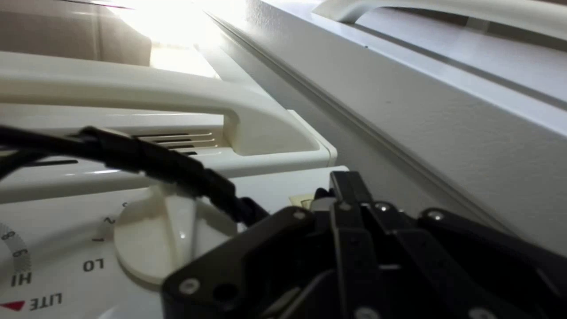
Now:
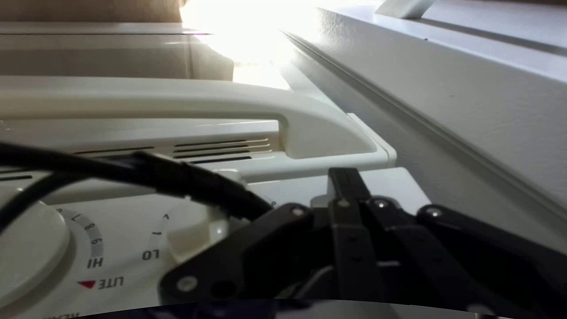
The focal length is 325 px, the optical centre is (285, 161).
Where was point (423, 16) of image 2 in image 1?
[356, 22]
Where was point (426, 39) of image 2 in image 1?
[366, 46]
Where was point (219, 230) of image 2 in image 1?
[180, 236]
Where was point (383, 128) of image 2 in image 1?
[319, 125]
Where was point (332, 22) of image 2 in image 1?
[270, 16]
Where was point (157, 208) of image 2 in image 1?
[94, 211]
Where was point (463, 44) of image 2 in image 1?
[398, 55]
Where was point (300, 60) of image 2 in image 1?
[231, 48]
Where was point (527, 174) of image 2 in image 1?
[449, 175]
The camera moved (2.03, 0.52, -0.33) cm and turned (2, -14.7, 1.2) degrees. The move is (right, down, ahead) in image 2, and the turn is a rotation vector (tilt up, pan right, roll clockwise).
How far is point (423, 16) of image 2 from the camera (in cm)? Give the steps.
Match in image 1: (356, 22)
Lens distortion: small
Corrected for the turn = (356, 22) rotated by (-2, 14.7, -1.2) degrees = (446, 20)
Shift in x = 446 - 423 = 23 px
Pixels from centre = 446 - 285 = 161 px
Depth = (focal length * move right - pixels from centre * move ahead) / shift = (325 * 2.03 - 161 * (-0.33)) / 23 = (659.75 - (-53.13)) / 23 = 712.88 / 23 = 31.0 cm
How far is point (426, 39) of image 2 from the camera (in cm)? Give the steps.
Match in image 1: (366, 46)
Lens distortion: small
Corrected for the turn = (366, 46) rotated by (-2, 14.7, -1.2) degrees = (458, 45)
Shift in x = 458 - 426 = 32 px
Pixels from centre = 458 - 285 = 173 px
Depth = (focal length * move right - pixels from centre * move ahead) / shift = (325 * 2.03 - 173 * (-0.33)) / 32 = (659.75 - (-57.09)) / 32 = 716.84 / 32 = 22.4 cm
